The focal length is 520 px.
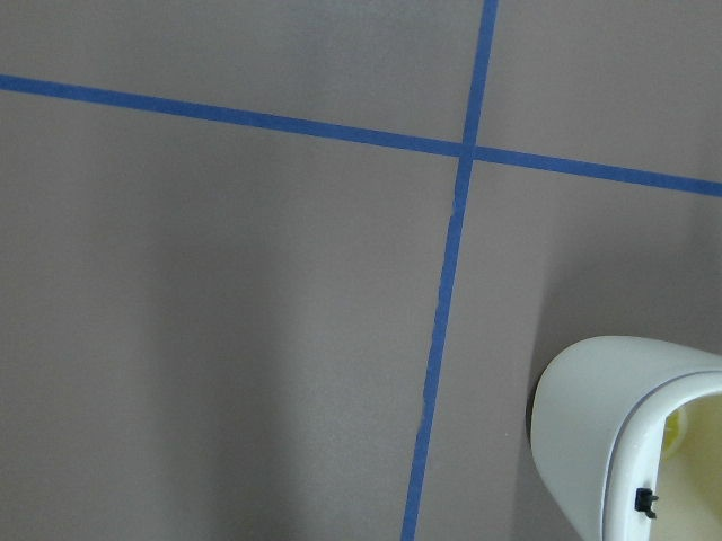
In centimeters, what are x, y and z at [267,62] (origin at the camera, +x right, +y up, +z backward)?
(-6.5, 14.2, -36.0)

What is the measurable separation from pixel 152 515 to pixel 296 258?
8.41 inches

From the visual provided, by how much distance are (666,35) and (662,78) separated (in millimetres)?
30

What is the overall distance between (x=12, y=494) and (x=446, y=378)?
323mm

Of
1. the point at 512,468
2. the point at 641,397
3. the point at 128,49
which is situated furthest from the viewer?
the point at 512,468

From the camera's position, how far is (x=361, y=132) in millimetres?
365

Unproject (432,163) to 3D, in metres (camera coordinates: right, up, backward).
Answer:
(0.050, 0.074, -0.369)

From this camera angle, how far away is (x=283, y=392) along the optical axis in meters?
0.375

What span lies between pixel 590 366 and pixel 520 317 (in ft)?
0.220

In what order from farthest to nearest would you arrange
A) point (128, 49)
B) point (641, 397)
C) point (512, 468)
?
point (512, 468), point (128, 49), point (641, 397)

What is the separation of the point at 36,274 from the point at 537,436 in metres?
0.364

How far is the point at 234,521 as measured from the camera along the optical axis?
38.0 cm

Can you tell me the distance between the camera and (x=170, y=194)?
14.29 inches

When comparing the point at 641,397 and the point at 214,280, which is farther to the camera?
the point at 214,280

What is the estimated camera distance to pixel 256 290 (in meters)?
0.370

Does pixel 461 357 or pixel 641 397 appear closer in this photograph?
pixel 641 397

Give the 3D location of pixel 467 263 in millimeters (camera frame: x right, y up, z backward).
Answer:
(76, 4, -375)

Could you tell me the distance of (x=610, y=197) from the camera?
0.375 metres

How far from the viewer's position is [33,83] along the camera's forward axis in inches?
13.96

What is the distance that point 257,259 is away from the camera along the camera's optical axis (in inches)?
14.51

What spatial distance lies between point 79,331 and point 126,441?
8.5 cm

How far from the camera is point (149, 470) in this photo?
0.375 m
